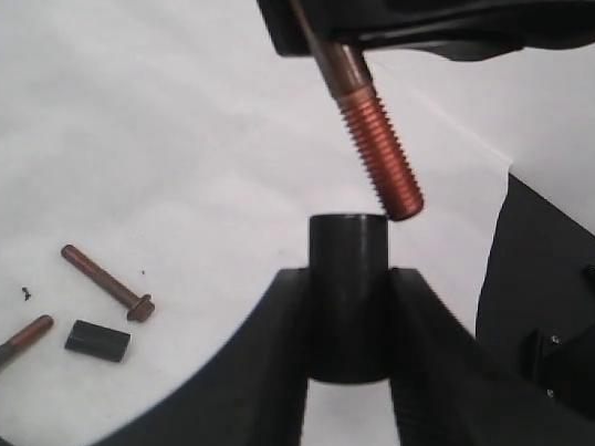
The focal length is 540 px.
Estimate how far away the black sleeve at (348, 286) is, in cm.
10.2
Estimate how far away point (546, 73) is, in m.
0.692
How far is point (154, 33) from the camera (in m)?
0.587
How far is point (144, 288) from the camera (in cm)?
37.8
